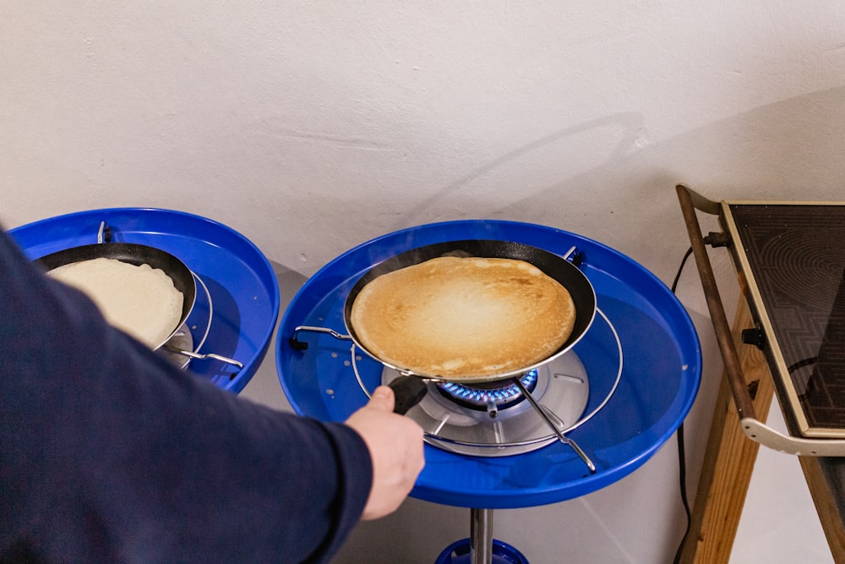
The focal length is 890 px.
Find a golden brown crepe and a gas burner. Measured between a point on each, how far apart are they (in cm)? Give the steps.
Golden brown crepe: pixel (463, 316), depth ~ 94.7 cm
Gas burner: pixel (507, 416), depth ~ 92.5 cm
Difference in the image plane ~ 11.2 cm
Depth difference = 94.7 - 92.5 = 2.2 cm
Distance = sqrt(difference in the image plane**2 + depth difference**2) = sqrt(11.2**2 + 2.2**2) = 11.4 cm
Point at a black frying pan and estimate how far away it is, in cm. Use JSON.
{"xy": [483, 251], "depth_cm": 105.6}
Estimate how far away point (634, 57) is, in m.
0.992
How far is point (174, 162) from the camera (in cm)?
117.4
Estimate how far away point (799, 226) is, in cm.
100.2
